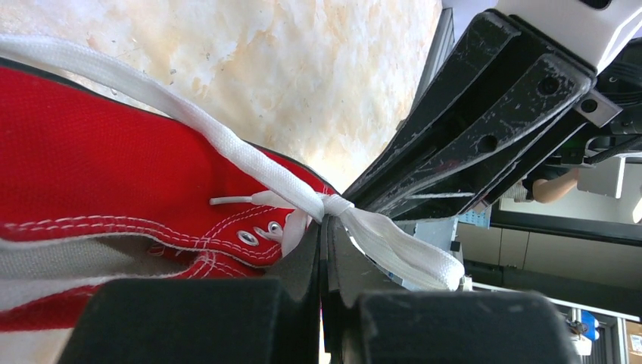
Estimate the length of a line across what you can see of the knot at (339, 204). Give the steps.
Real span ≈ 1.2 cm
Opposite edges: (324, 206), (352, 204)
Span in the image = sqrt((352 - 324)^2 + (206 - 204)^2) = 28 px
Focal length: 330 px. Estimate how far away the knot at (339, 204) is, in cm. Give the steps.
Depth = focal length * real span / span in the image = 330 * 1.2 / 28 = 14.1 cm
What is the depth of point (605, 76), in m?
0.18
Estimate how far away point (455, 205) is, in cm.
19.6
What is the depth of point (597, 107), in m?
0.14
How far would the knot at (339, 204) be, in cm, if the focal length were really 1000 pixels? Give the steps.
Depth = focal length * real span / span in the image = 1000 * 1.2 / 28 = 42.9 cm
